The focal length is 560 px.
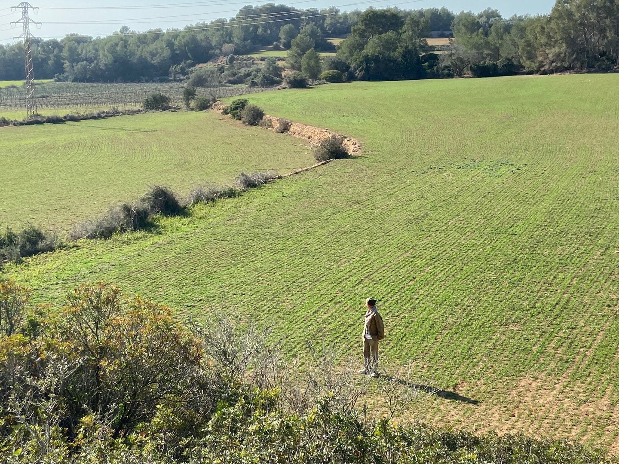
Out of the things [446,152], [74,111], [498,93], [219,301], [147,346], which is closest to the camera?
[147,346]

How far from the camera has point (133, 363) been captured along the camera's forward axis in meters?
8.52

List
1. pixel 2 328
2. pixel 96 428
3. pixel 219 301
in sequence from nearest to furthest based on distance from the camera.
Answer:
1. pixel 96 428
2. pixel 2 328
3. pixel 219 301

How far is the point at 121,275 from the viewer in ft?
62.5

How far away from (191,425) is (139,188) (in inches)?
1080

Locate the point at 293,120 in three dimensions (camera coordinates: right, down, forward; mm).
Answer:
(-1610, -11182, 56156)

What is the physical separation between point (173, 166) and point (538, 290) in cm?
2943

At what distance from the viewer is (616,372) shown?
1228 cm

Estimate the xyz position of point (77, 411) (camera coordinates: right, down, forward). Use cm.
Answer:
(-344, 266, 834)

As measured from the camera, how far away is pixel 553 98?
59.7 metres

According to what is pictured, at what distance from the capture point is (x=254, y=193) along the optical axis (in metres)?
30.4

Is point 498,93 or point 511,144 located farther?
point 498,93

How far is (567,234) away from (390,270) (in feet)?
25.5

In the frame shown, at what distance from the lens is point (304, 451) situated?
6.31 m

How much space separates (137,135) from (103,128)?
8.17 metres

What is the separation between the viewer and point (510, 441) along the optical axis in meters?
7.79

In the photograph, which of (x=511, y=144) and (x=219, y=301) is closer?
(x=219, y=301)

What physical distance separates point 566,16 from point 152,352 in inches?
3392

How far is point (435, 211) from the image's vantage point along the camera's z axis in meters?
25.3

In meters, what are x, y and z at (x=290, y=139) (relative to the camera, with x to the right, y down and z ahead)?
(-1.70, -8.21, 50.06)

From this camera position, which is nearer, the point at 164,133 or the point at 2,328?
the point at 2,328

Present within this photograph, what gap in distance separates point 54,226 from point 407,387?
840 inches

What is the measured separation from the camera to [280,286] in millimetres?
17609
